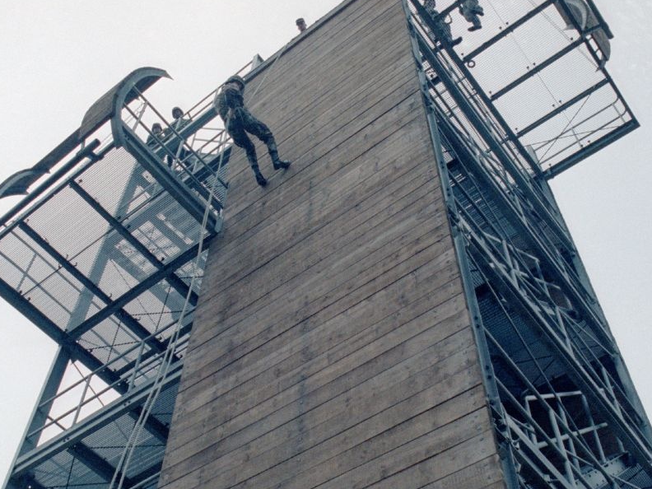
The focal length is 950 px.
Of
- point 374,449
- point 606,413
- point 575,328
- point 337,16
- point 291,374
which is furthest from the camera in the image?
point 337,16

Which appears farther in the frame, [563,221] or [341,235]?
[563,221]

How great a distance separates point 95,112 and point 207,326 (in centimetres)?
413

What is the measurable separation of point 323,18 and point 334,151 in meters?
5.03

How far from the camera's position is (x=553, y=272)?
47.5ft

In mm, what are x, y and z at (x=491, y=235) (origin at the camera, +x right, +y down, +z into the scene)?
(2179, -124, 12696)

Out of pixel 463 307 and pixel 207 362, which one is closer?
pixel 463 307

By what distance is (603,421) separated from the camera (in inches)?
493

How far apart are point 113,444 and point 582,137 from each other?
10752 millimetres

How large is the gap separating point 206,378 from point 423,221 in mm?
2964

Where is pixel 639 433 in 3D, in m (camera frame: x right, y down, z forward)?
(4.02, 2.43, 12.45)

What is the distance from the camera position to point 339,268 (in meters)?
10.2

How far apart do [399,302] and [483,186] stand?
519 cm

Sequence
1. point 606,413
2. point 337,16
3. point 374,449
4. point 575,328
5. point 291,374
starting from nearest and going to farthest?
point 374,449, point 291,374, point 606,413, point 575,328, point 337,16

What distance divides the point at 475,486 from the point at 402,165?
16.3 feet

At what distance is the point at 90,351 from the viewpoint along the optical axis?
15.6 metres

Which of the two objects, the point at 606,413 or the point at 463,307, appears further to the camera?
the point at 606,413

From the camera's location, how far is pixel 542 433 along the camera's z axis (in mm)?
8600

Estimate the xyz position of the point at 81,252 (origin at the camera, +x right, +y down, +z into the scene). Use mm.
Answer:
(-3783, 120, 14589)

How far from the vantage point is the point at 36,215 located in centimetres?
1395

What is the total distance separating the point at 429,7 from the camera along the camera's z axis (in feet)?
57.5

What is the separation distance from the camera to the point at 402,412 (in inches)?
311

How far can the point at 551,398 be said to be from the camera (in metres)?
12.3
